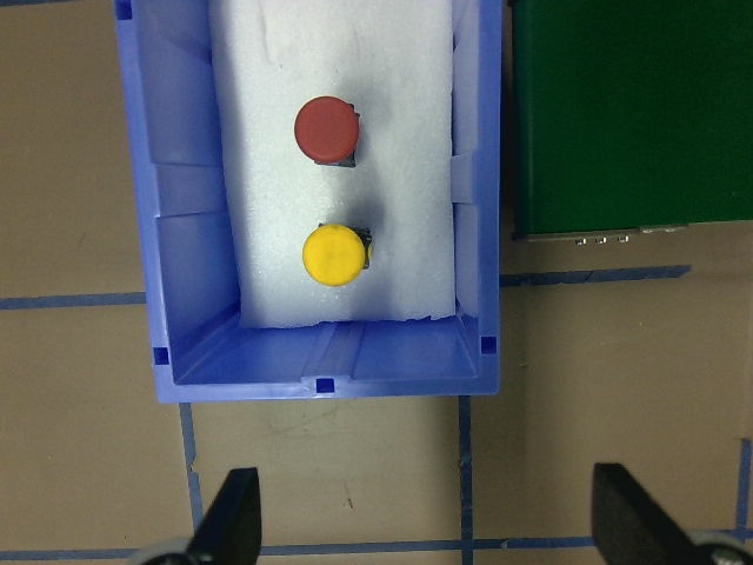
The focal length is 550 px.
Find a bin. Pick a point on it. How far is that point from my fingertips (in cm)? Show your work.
Where the fingertips would meet: at (422, 480), depth: about 16.0 cm
Bin: at (178, 237), depth: about 33.9 cm
Ahead = object depth - fingertip depth = 33.9 - 16.0 = 17.9 cm
Right of the fingertips: about -13.8 cm
Down from the fingertips: about -8.7 cm
Straight-line distance = sqrt(ahead^2 + right^2 + down^2) = sqrt(17.9^2 + (-13.8)^2 + (-8.7)^2) = 24.2 cm
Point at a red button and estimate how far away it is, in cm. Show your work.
Position in the image: (326, 130)
Edges: (327, 95), (327, 164)
Size in the image = 164 - 95 = 69 px
True size: about 3.8 cm
Distance from the camera = focal length * true size / size in the image = 550 * 3.8 / 69 = 30.3 cm
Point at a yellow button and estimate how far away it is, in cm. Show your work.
Position in the image: (334, 256)
Edges: (311, 277), (357, 232)
Size in the image = sqrt((357 - 311)^2 + (277 - 232)^2) = 64 px
True size: about 4.1 cm
Distance from the camera = focal length * true size / size in the image = 550 * 4.1 / 64 = 35.2 cm
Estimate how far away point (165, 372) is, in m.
0.326
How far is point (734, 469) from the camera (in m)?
0.471
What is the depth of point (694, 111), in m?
0.346
